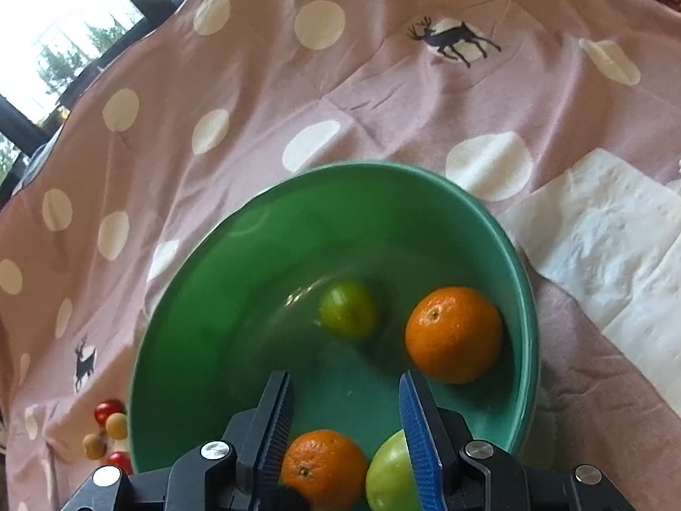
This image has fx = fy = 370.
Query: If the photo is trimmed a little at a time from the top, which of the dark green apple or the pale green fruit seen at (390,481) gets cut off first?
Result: the dark green apple
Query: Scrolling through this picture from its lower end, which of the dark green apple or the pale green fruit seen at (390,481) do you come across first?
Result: the pale green fruit
